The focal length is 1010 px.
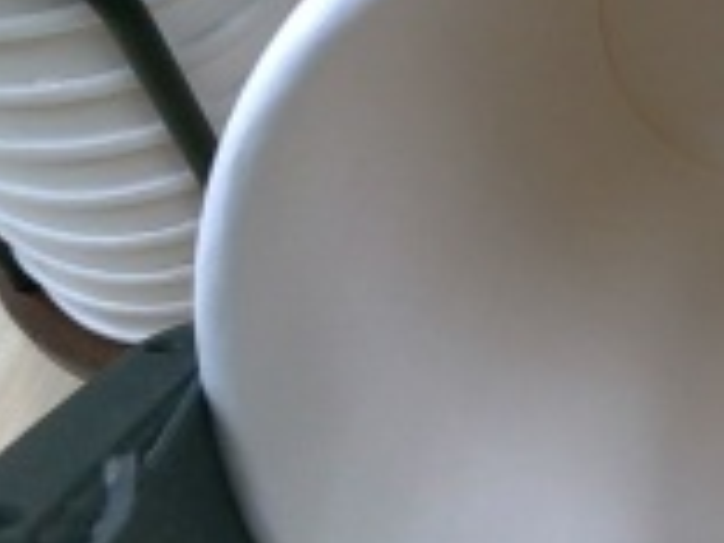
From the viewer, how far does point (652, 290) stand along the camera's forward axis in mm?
99

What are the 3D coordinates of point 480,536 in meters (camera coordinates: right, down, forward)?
(0.011, 0.024, 0.091)

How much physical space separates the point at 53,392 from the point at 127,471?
0.193 m

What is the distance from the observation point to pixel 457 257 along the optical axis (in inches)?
3.69

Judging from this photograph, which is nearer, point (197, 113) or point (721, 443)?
point (721, 443)

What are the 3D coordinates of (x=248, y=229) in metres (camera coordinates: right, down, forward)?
(-0.007, -0.003, 0.075)

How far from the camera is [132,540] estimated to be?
0.072 metres

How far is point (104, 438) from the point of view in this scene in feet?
0.244

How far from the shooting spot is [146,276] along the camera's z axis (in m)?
0.222

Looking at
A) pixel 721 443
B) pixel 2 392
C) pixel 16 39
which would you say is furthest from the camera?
pixel 2 392

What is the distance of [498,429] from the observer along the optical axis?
0.091 metres

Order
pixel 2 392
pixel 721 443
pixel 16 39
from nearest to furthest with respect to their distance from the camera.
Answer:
pixel 721 443, pixel 16 39, pixel 2 392

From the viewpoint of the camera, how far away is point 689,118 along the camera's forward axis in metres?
0.107

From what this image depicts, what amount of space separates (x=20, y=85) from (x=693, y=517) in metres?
0.130

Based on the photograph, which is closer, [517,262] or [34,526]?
[34,526]

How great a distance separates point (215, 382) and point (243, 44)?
0.375ft

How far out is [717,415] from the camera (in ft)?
0.305

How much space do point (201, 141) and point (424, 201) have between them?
0.099m

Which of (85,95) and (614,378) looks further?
(85,95)

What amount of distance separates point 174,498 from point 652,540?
4.1cm

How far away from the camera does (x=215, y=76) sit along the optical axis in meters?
0.183

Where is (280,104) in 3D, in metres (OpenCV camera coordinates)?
(-0.005, -0.011, 0.069)

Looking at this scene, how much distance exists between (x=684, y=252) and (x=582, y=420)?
0.88 inches
